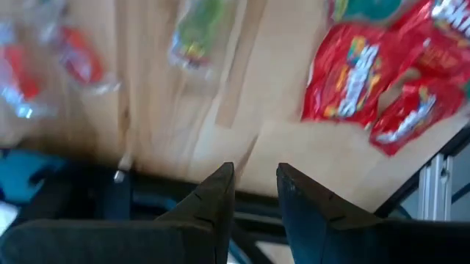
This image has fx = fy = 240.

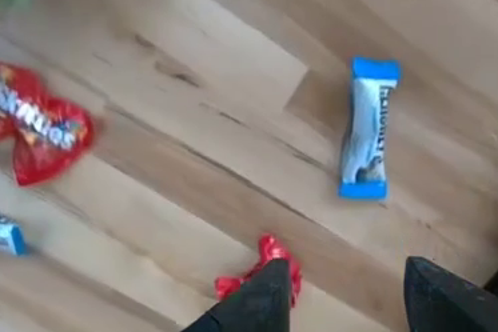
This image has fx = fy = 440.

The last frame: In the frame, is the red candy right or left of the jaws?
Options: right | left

left

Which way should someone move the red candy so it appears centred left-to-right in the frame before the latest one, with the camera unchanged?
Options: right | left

left

